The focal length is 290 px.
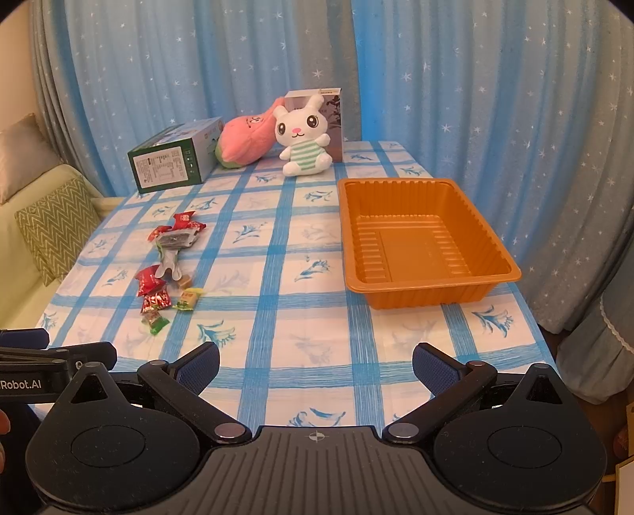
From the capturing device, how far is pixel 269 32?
717 millimetres

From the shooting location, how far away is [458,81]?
0.669m

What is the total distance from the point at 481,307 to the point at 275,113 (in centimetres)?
62.0

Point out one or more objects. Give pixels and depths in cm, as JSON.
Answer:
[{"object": "empty orange tray", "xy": [420, 242], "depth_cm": 46.4}]

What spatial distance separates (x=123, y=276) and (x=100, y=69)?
1191mm

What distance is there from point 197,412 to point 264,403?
0.246 meters

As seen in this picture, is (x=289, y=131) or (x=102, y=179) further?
(x=102, y=179)

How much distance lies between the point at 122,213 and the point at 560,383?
83.4 centimetres

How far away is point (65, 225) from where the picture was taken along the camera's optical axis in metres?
0.971

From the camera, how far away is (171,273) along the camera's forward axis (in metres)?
0.447

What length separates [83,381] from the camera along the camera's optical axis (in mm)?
63

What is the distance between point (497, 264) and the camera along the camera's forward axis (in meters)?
0.338

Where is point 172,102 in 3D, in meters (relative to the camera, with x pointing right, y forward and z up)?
(-0.545, 0.898, 0.655)

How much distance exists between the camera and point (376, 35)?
669 mm

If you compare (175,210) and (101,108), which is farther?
(101,108)

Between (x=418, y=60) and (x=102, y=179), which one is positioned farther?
(x=102, y=179)

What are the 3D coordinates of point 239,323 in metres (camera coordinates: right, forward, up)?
(-0.098, 0.368, -0.063)

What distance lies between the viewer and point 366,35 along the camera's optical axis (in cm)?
67.5
